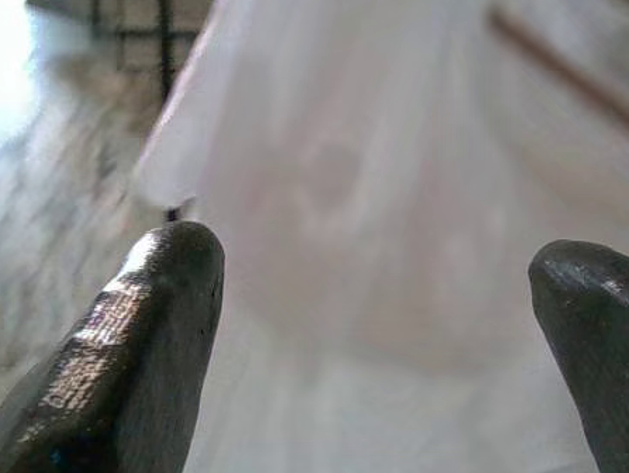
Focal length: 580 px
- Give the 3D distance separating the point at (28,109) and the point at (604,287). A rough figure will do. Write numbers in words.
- One thousand one hundred eighty-seven millimetres.
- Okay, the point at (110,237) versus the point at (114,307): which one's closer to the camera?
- The point at (114,307).
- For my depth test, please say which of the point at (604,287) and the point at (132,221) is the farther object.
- The point at (132,221).
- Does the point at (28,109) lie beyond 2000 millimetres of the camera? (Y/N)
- N.
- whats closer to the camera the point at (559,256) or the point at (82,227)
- The point at (559,256).
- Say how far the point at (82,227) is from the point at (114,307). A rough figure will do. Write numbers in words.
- Nine hundred forty-eight millimetres.
